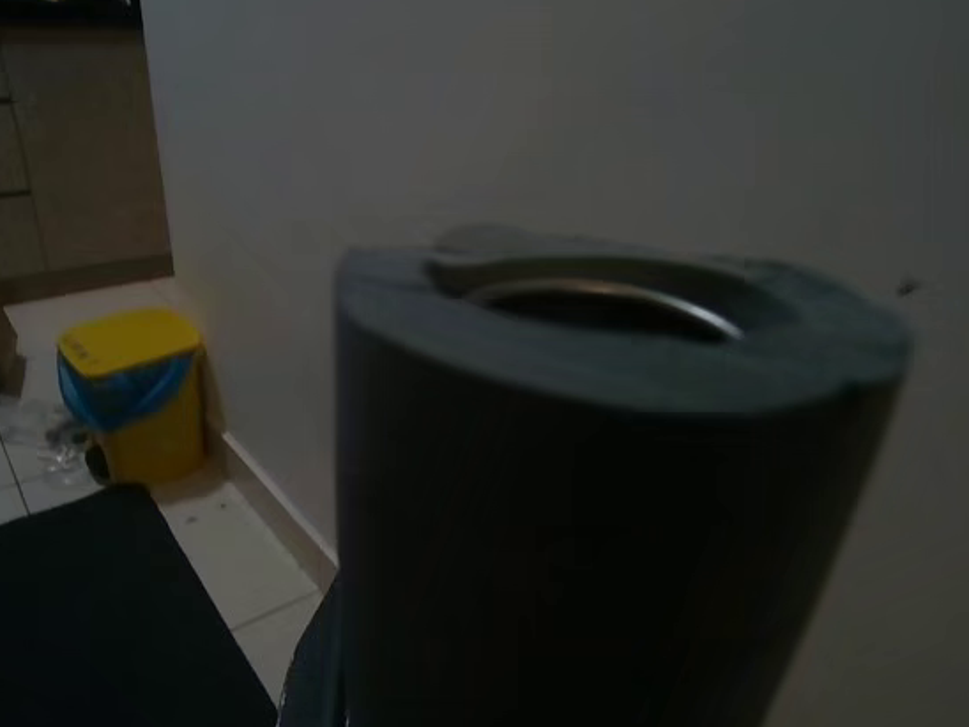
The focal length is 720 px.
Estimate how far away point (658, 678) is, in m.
0.086
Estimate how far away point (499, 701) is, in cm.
7.4
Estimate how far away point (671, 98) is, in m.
0.445
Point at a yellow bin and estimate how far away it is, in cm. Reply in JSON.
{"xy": [128, 365], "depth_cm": 117.7}
